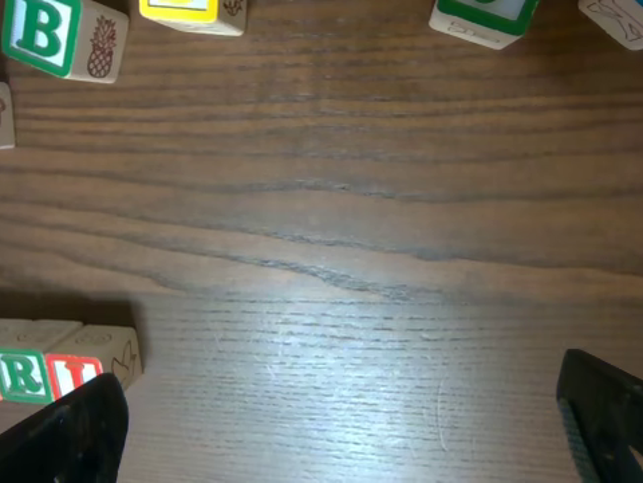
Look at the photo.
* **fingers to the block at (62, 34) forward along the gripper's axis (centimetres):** 10.7
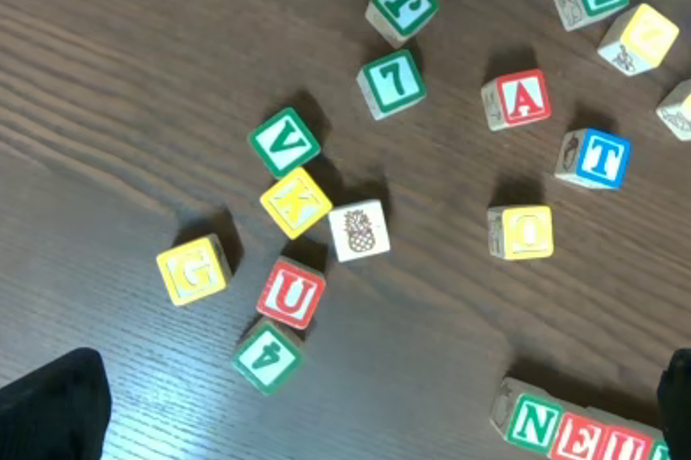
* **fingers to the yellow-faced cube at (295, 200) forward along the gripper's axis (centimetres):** 21.2
